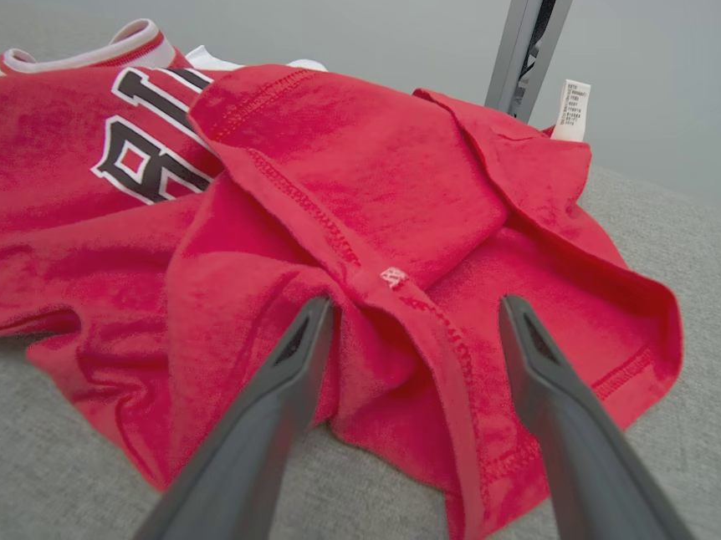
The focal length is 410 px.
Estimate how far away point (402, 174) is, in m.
0.172
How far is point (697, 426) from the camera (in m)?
0.142
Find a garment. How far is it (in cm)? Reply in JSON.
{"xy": [135, 229], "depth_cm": 13.1}
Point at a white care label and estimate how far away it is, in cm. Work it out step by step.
Position in the image: (570, 124)
Edge pixels: (567, 140), (581, 82)
Size in the image = √((581 − 567)² + (140 − 82)²) = 60 px
Actual size ≈ 3.3 cm
Depth = focal length × actual size / size in the image = 410 × 3.3 / 60 = 22.6 cm
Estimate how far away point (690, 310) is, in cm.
18.6
